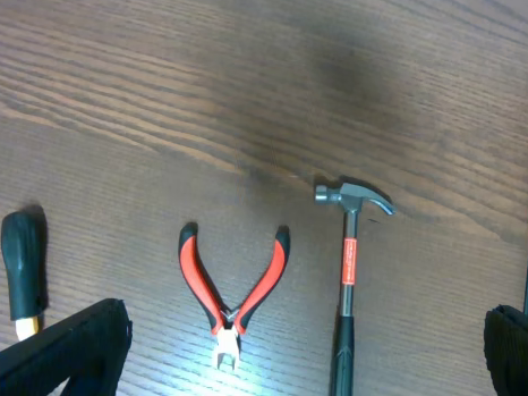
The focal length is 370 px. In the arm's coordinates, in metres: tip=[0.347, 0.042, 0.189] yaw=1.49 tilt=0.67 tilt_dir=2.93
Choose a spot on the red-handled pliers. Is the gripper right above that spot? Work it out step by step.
Red-handled pliers: pixel (228, 320)
Going straight down, the gripper lands at: (281, 287)
Offset right in the picture ≈ -0.039 m
Offset up in the picture ≈ -0.024 m
Picture right, in the arm's axes = (cos(yaw), sin(yaw)) = (cos(1.49), sin(1.49)) = (0.081, 0.997)
Picture up, in the arm's axes = (-sin(yaw), cos(yaw)) = (-0.997, 0.081)
Move = offset right * picture right + offset up * picture up = -0.039 * (0.081, 0.997) + (-0.024) * (-0.997, 0.081) = (0.021, -0.041) m
Goal = tip + move = (0.347, 0.042) + (0.021, -0.041) = (0.368, 0.001) m
Length of the move = sqrt(0.021^2 + (-0.041)^2) = 0.046 m
Lined up (within 0.02 m)? 0.046 >= 0.02, so no
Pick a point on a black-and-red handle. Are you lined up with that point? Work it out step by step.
Black-and-red handle: pixel (265, 286)
Going straight down, the gripper lands at: (281, 287)
Offset right in the picture ≈ -0.012 m
Offset up in the picture ≈ 0.002 m
Picture right, in the arm's axes = (cos(yaw), sin(yaw)) = (cos(1.49), sin(1.49)) = (0.081, 0.997)
Picture up, in the arm's axes = (-sin(yaw), cos(yaw)) = (-0.997, 0.081)
Move = offset right * picture right + offset up * picture up = -0.012 * (0.081, 0.997) + 0.002 * (-0.997, 0.081) = (-0.003, -0.012) m
Goal = tip + move = (0.347, 0.042) + (-0.003, -0.012) = (0.344, 0.030) m
Length of the move = sqrt((-0.003)^2 + (-0.012)^2) = 0.012 m
Lined up (within 0.02 m)? 0.012 < 0.02, so yes
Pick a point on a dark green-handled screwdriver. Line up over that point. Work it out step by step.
Dark green-handled screwdriver: pixel (24, 225)
Going straight down, the gripper lands at: (281, 287)
Offset right in the picture ≈ -0.188 m
Offset up in the picture ≈ 0.043 m
Picture right, in the arm's axes = (cos(yaw), sin(yaw)) = (cos(1.49), sin(1.49)) = (0.081, 0.997)
Picture up, in the arm's axes = (-sin(yaw), cos(yaw)) = (-0.997, 0.081)
Move = offset right * picture right + offset up * picture up = -0.188 * (0.081, 0.997) + 0.043 * (-0.997, 0.081) = (-0.058, -0.184) m
Goal = tip + move = (0.347, 0.042) + (-0.058, -0.184) = (0.289, -0.142) m
Length of the move = sqrt((-0.058)^2 + (-0.184)^2) = 0.193 m
Lined up to begin with (within 0.02 m)? 0.193 >= 0.02, so no
